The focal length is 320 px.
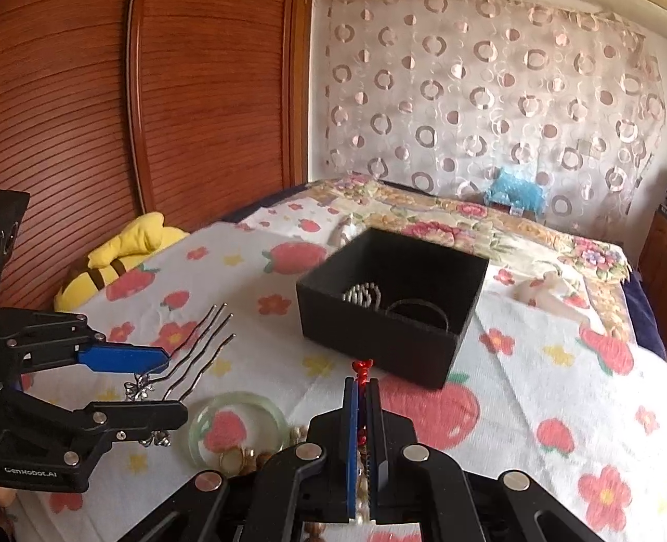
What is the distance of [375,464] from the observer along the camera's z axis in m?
0.071

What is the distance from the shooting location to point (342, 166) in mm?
2296

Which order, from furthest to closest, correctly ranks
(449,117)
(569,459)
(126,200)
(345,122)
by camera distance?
1. (345,122)
2. (449,117)
3. (126,200)
4. (569,459)

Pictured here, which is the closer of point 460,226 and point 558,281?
point 558,281

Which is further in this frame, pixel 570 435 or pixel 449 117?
pixel 449 117

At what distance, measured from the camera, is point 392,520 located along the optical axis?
0.190 feet

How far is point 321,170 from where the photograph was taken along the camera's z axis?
2401 millimetres

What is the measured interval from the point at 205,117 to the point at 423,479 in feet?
3.741

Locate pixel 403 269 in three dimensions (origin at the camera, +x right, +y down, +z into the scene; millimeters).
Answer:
(71, -2, 323)

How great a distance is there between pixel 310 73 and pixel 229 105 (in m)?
1.381

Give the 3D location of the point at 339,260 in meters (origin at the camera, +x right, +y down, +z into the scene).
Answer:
(0.005, -0.010, 0.290)

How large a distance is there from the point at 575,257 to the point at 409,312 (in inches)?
43.97

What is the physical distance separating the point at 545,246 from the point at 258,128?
3.983 ft

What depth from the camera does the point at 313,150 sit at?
2.349m

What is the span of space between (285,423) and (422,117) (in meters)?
2.075

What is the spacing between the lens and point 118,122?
0.688 meters

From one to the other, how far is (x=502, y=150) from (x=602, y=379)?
75.01 inches

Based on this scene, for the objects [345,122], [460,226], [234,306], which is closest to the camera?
[234,306]

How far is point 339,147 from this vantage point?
2.245 m

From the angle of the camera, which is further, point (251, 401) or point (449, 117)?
point (449, 117)

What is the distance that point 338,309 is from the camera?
23.0 centimetres

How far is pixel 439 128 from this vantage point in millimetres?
1831

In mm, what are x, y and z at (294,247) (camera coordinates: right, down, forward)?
(-51, -31, 420)
